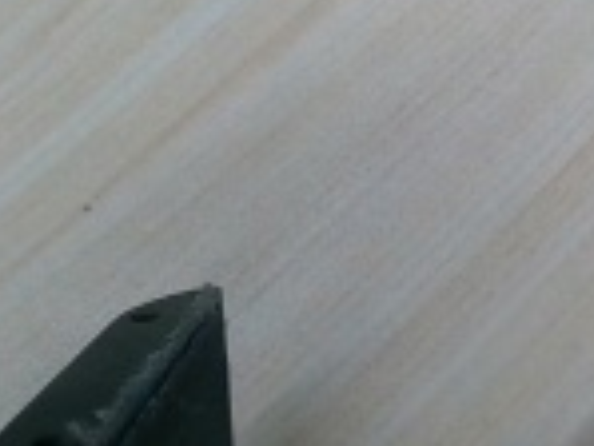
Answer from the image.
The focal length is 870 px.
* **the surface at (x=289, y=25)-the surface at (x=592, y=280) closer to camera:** surface at (x=592, y=280)
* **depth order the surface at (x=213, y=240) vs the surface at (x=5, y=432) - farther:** surface at (x=213, y=240)
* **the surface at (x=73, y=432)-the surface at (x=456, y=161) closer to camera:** surface at (x=73, y=432)
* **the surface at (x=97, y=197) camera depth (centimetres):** 13.6
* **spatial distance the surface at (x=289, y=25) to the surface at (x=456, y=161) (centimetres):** 3.6
